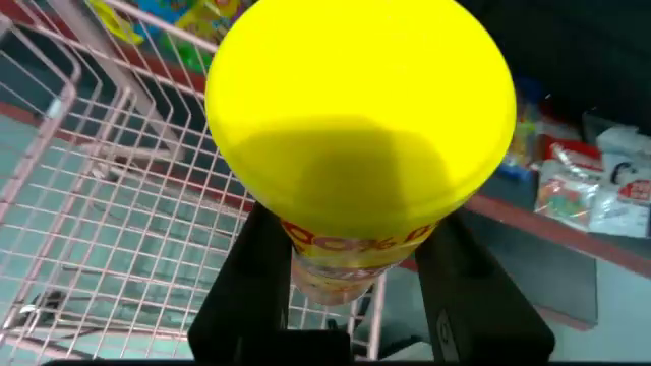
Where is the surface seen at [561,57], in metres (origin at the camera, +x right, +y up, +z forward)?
(0.466, 0.267, 0.644)

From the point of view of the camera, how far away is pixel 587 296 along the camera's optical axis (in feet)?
3.680

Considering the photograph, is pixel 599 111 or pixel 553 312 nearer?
pixel 599 111

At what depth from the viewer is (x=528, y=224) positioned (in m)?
0.639

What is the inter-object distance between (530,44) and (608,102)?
0.255m

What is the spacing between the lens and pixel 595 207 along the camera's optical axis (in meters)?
0.648

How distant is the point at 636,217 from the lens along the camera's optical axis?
66.3 centimetres

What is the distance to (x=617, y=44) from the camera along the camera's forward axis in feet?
1.959

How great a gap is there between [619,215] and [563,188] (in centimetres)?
14.2

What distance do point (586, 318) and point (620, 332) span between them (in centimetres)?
20.9

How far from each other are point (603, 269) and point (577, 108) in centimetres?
82.7

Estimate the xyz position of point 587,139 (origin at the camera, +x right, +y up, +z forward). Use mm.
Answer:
(548, 109, 684)

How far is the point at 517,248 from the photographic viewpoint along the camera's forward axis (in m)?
1.093

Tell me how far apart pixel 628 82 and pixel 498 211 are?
393mm

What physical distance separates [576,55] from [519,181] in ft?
0.899

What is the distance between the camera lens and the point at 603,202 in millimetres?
650

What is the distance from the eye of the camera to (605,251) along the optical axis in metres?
0.671

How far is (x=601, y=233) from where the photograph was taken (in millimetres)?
651

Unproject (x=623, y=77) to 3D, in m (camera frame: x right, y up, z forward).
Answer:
(0.597, 0.231, 0.657)
